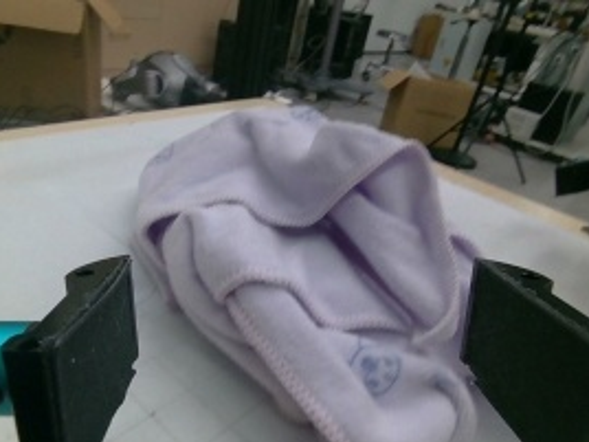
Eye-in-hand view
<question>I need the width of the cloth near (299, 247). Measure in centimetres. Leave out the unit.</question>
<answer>11.9</answer>
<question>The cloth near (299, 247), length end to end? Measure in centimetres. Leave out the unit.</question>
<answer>20.1</answer>
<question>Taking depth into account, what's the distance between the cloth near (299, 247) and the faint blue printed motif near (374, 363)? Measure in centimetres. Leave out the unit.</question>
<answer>6.5</answer>
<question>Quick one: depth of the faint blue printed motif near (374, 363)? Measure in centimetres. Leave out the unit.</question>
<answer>18.1</answer>
